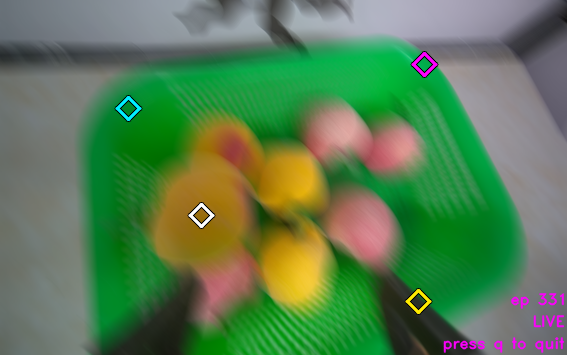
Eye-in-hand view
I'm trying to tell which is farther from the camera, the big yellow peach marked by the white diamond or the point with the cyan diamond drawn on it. point with the cyan diamond drawn on it
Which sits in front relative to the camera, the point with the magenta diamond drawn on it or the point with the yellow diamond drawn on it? point with the yellow diamond drawn on it
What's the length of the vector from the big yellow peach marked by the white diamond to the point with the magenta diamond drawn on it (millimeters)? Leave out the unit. 290
